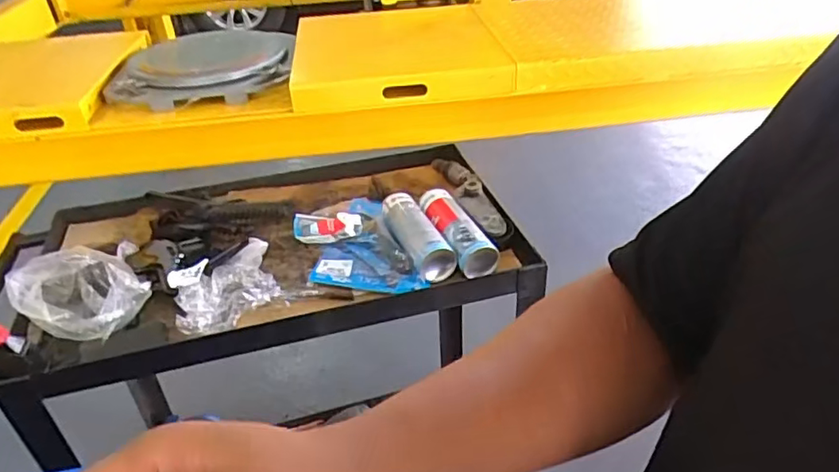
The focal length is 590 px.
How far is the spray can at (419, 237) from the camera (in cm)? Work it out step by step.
Endpoints: (389, 195), (447, 278)
Actual size ≈ 17.1 cm
Size in pixels = √((447 - 389)² + (278 - 195)²) = 101 px
Distance from the camera = focal length × actual size / size in pixels = 590 × 17.1 / 101 = 99.9 cm
